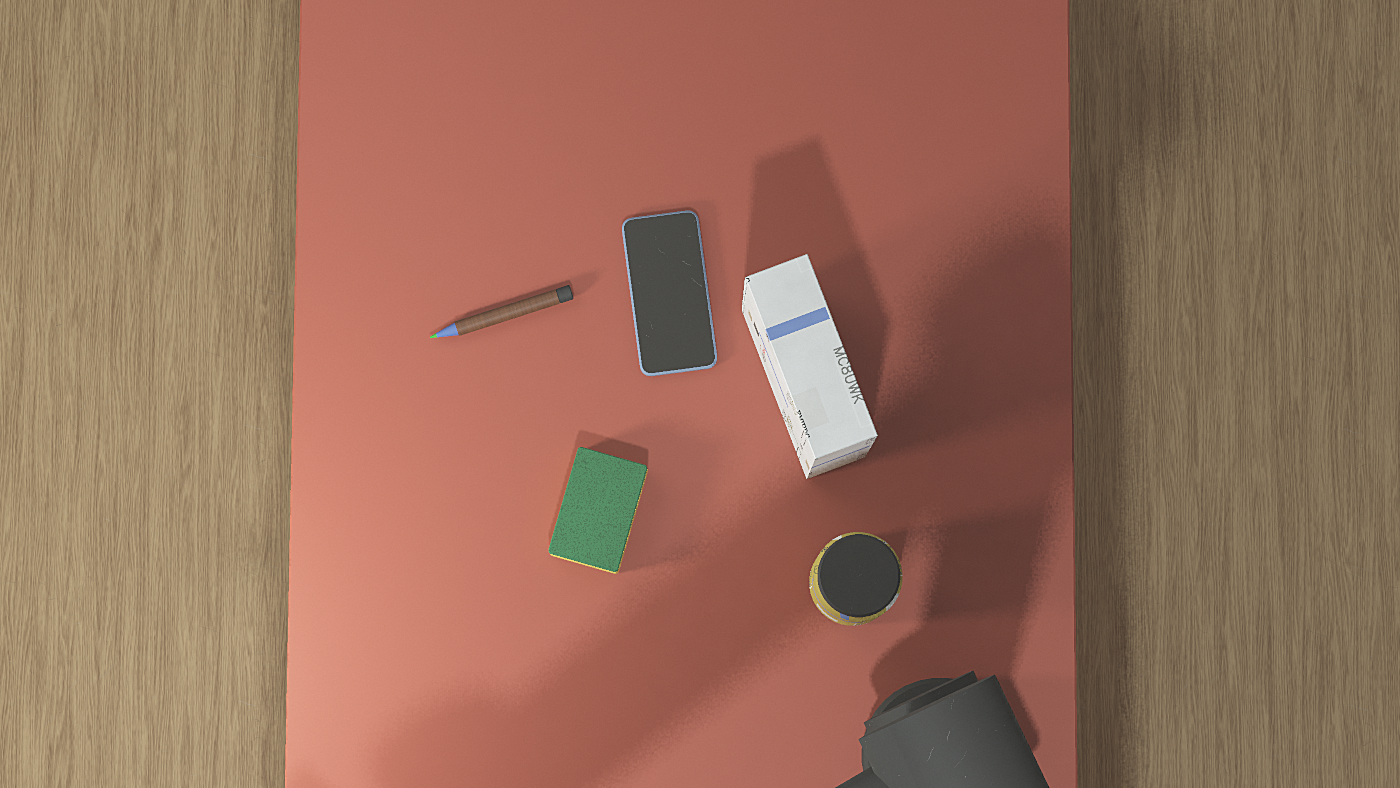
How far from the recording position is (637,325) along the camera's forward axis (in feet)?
8.950

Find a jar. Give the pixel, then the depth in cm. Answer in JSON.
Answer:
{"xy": [855, 578], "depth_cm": 258.6}

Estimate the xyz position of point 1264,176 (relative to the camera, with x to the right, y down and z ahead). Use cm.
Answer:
(66.2, -25.5, 351.8)

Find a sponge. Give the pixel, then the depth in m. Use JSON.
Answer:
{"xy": [598, 510], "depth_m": 2.684}

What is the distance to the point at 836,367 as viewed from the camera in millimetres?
2535

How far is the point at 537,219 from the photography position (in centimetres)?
274.8

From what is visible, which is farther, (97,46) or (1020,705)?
(97,46)

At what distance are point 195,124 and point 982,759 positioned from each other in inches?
69.68

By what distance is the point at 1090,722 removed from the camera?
3.444m

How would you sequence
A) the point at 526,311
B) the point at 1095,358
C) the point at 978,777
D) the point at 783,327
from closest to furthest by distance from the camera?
the point at 978,777 → the point at 783,327 → the point at 526,311 → the point at 1095,358

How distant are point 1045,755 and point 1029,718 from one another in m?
0.036

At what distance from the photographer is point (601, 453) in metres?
2.690

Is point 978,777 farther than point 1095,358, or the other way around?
point 1095,358

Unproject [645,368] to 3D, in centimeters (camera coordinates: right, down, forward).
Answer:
(-4.9, -2.3, 272.4)

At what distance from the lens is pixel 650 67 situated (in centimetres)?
276.4

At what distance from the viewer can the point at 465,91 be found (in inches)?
108.71

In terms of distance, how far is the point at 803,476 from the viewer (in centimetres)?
272.1

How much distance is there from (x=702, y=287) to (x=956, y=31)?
13.21 inches

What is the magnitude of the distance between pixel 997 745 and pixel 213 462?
5.345 feet
